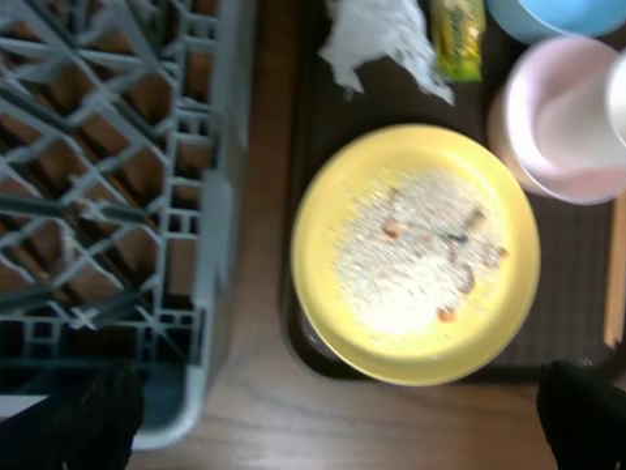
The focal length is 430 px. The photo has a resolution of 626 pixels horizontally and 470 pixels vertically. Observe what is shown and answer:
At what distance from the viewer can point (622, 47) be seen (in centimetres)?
34.3

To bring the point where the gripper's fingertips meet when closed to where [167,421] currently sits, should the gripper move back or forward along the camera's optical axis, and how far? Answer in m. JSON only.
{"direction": "forward", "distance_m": 0.109}

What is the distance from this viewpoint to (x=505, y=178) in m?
0.312

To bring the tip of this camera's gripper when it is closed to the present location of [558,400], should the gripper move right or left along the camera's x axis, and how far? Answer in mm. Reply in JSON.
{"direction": "right", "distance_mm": 45}

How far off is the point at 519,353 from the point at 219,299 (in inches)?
9.63

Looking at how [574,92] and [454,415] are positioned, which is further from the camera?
[454,415]

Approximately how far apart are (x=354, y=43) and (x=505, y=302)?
223 millimetres

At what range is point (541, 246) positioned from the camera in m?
0.332

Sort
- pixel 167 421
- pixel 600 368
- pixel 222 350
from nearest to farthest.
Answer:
pixel 167 421, pixel 222 350, pixel 600 368

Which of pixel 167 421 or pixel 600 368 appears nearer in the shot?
pixel 167 421

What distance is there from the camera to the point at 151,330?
0.286m

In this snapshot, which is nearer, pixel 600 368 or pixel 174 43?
pixel 174 43

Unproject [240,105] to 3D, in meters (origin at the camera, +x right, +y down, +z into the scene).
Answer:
(-0.041, -0.074, 0.246)

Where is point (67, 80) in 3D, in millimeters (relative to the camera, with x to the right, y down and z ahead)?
(-164, -104, 291)

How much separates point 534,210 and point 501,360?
0.404 feet

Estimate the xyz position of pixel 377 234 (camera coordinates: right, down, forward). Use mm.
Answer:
(48, 0, 311)

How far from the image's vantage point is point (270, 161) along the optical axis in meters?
0.310

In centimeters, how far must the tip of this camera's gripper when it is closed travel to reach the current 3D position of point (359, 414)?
24.3

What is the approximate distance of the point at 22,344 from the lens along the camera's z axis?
0.908ft

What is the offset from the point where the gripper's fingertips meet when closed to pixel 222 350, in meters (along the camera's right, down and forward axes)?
(-0.060, 0.037, 0.169)

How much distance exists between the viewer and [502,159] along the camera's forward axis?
30.8cm

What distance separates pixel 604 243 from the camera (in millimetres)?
338

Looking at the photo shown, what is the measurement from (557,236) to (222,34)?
291 mm

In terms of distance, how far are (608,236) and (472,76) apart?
0.578 ft

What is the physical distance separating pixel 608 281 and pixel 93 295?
0.396 metres

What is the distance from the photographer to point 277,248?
310mm

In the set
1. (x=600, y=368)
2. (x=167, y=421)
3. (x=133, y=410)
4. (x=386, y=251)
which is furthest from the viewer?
(x=600, y=368)
